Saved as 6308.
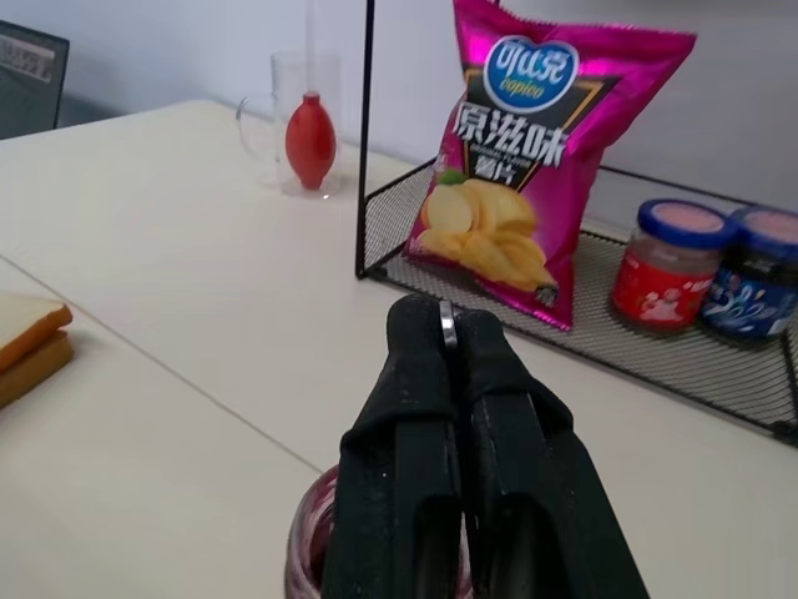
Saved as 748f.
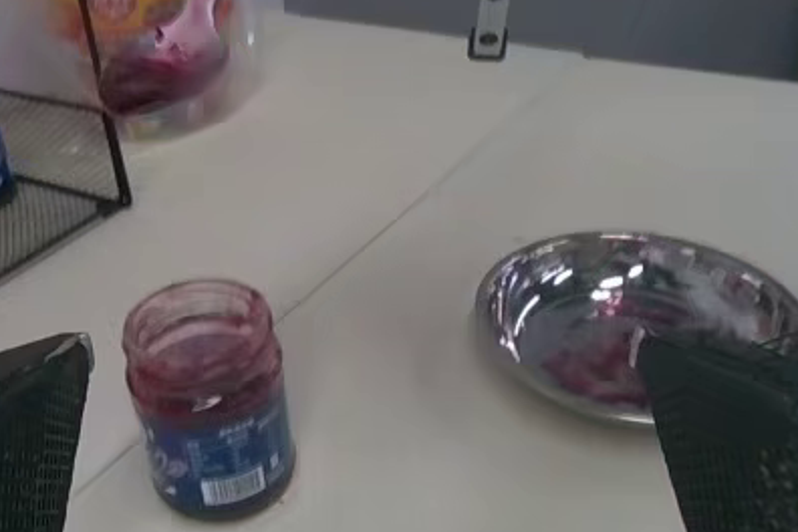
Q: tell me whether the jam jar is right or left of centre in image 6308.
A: Right
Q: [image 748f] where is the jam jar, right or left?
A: Left
